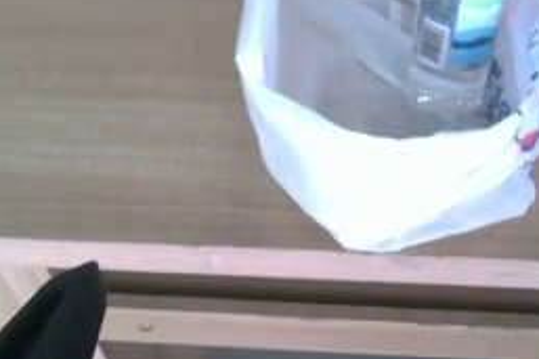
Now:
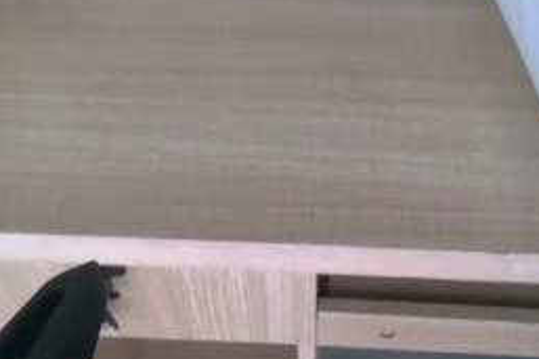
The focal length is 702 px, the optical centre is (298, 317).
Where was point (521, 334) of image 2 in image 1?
[273, 327]
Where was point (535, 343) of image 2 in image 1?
[291, 336]
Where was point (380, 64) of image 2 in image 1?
[135, 60]
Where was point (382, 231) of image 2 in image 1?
[83, 225]
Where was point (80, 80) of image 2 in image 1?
out of view
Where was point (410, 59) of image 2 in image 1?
[166, 56]
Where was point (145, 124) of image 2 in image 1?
out of view
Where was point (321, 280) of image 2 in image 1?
[68, 273]
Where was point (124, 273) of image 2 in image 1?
out of view
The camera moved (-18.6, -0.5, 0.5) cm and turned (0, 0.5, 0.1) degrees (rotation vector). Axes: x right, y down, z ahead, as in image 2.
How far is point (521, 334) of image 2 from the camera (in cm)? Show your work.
Same point in image 1: (273, 327)
Lens distortion: small
With the camera's turn undone = (273, 327) rotated by (0, -0.5, -0.1) degrees = (267, 327)
Disparity in x = 267 - 521 = -254 px
Pixels from centre = 267 - 298 = -31 px
Depth = (focal length * move right - pixels from centre * move ahead) / disparity = (702 * (-18.6) - (-31) * 0.5) / (-254) = (-13057.2 - (-15.5)) / (-254) = -13041.7 / (-254) = 51.3 cm
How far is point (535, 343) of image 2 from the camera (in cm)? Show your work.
Same point in image 1: (291, 336)
Lens distortion: small
With the camera's turn undone = (291, 336) rotated by (0, -0.5, -0.1) degrees = (285, 336)
Disparity in x = 285 - 535 = -250 px
Pixels from centre = 285 - 298 = -13 px
Depth = (focal length * move right - pixels from centre * move ahead) / disparity = (702 * (-18.6) - (-13) * 0.5) / (-250) = (-13057.2 - (-6.5)) / (-250) = -13050.7 / (-250) = 52.2 cm
